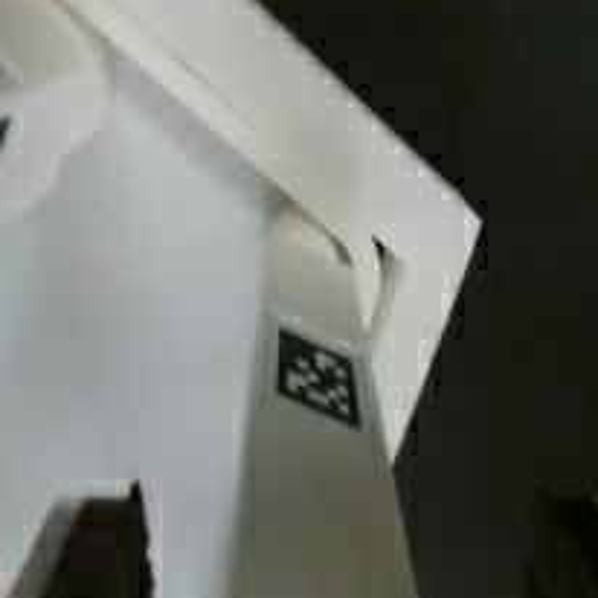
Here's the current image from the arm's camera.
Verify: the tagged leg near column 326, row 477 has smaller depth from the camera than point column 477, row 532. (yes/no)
yes
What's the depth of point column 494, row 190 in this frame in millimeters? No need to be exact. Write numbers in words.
one hundred ninety millimetres
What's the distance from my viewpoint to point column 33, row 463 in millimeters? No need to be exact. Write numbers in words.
two hundred sixteen millimetres
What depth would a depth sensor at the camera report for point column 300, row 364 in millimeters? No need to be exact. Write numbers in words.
one hundred twelve millimetres
